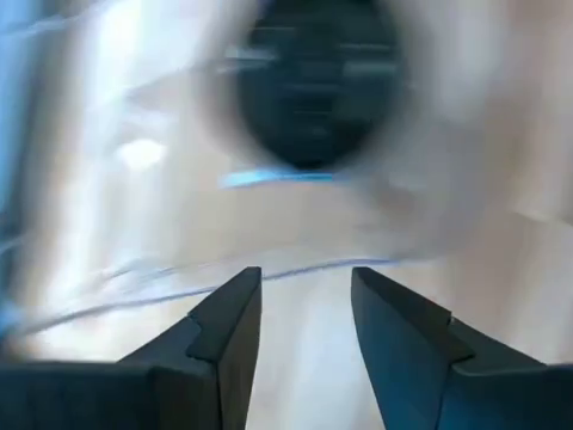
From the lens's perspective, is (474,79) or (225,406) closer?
(225,406)

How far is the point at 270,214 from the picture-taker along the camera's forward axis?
270mm

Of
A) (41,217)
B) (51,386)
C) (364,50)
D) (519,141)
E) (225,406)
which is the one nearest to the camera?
(51,386)

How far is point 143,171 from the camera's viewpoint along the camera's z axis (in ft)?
0.969

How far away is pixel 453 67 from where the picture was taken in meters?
0.238

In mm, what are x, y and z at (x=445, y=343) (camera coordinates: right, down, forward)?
(27, 21, 65)

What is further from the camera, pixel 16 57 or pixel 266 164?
pixel 16 57

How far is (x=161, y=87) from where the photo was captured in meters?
0.290

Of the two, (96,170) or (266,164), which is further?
(96,170)

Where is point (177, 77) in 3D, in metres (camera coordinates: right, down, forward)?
(-0.082, -0.103, 0.287)

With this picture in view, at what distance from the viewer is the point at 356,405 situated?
258mm

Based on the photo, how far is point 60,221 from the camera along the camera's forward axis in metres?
0.317

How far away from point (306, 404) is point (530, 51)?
26.3cm

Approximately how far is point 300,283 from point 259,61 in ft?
0.512

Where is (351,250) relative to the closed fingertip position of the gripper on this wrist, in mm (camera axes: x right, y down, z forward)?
(35, 3, 147)

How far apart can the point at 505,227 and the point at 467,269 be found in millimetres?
33

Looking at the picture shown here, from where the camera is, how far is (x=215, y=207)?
0.281 metres

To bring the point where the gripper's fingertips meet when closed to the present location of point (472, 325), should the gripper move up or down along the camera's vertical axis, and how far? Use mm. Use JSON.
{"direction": "down", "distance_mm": 48}

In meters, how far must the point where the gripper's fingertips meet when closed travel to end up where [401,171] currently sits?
0.160

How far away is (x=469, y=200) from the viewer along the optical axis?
23.7 cm

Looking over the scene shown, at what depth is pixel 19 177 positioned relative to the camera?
0.316 m

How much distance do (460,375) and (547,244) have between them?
213 mm

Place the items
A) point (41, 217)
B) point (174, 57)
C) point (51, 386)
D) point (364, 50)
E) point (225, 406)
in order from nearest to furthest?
1. point (51, 386)
2. point (225, 406)
3. point (364, 50)
4. point (174, 57)
5. point (41, 217)

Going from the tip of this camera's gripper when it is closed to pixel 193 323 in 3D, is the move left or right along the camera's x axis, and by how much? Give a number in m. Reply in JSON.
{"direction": "left", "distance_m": 0.025}

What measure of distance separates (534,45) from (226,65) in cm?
19.4

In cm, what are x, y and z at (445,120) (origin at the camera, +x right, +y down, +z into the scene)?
(9.8, -5.8, 24.0)

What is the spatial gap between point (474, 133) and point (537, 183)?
0.046 meters
